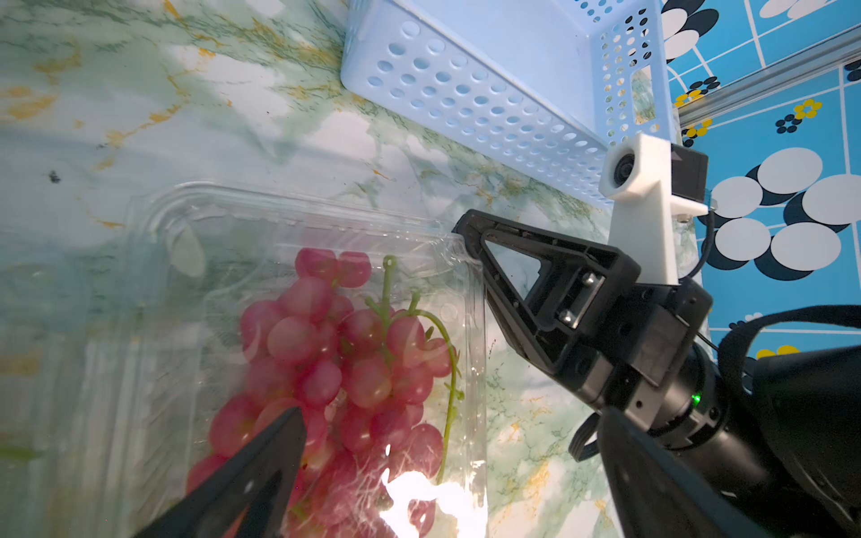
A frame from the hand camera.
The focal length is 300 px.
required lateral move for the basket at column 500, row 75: right
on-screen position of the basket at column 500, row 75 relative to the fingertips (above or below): above
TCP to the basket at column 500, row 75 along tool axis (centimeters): 13
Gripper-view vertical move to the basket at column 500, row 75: up
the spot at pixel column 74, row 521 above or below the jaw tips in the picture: below
